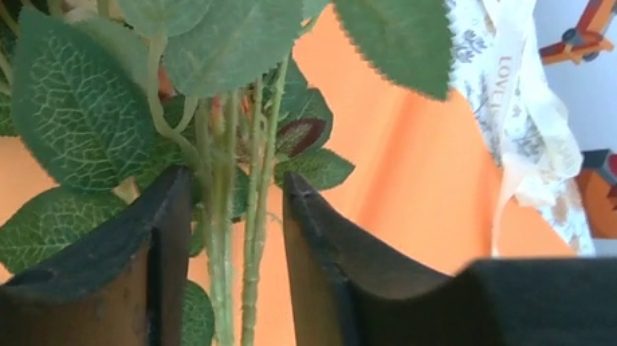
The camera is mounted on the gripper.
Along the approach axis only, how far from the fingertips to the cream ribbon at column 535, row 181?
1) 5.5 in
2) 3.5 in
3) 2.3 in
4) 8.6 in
1
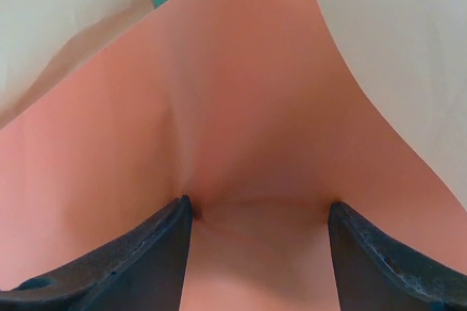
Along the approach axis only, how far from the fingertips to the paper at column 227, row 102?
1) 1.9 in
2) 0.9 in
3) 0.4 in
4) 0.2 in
2
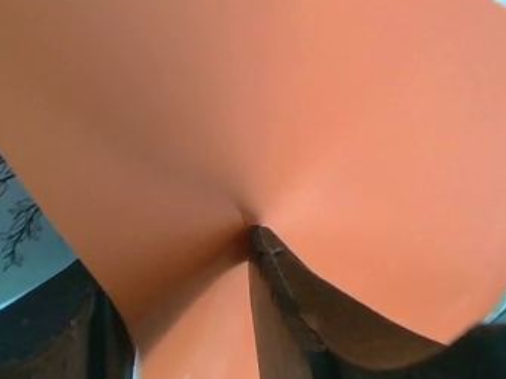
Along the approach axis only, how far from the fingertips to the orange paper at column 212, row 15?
1.0 in.
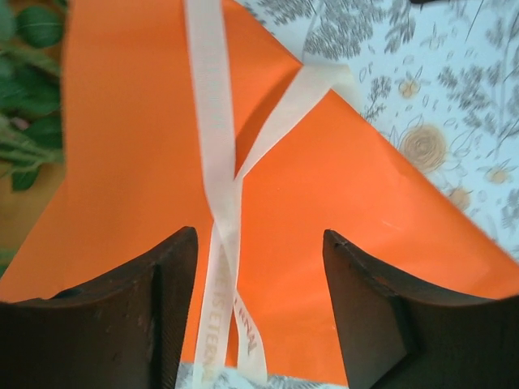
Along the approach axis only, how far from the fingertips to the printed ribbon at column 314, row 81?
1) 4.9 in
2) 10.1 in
1
